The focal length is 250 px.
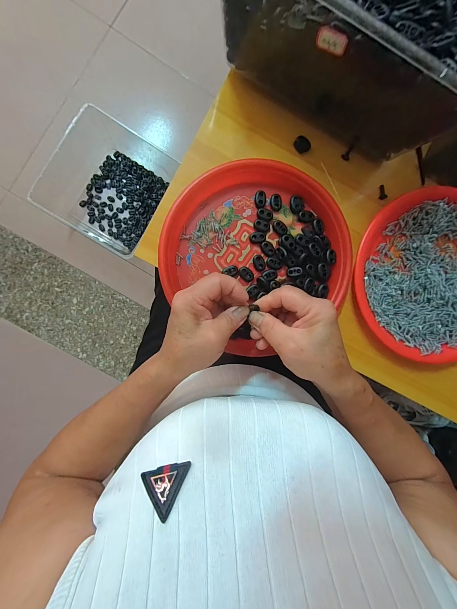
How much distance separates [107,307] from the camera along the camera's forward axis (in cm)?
81.8

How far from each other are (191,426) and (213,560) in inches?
3.32

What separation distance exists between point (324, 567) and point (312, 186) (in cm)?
35.2

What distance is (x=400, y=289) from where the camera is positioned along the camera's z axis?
0.347 meters

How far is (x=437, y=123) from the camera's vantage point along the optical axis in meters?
0.305

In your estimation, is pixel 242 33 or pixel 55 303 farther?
pixel 55 303

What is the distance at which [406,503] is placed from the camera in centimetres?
23.2

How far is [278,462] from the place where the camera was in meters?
0.202

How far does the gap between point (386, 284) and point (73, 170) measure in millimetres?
859

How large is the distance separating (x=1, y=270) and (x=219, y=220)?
2.773 feet

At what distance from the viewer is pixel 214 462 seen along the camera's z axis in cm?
19.5

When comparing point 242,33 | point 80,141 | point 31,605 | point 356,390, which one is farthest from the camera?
point 80,141

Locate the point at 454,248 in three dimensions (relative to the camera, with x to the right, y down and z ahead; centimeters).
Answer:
(32.0, -8.0, 35.9)

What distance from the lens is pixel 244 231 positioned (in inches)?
13.09

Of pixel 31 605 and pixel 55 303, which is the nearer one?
pixel 31 605

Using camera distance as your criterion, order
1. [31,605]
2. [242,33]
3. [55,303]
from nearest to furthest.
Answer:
[31,605] < [242,33] < [55,303]

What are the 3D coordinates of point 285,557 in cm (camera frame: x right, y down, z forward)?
(3.4, 15.2, 15.4)

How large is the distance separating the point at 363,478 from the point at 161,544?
15.5cm

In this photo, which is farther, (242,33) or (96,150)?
(96,150)

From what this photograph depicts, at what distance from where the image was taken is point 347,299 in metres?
0.353

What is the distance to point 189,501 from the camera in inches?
6.86

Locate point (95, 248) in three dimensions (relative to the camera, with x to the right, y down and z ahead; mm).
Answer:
(-435, -185, 816)

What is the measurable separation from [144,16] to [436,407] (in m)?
1.330
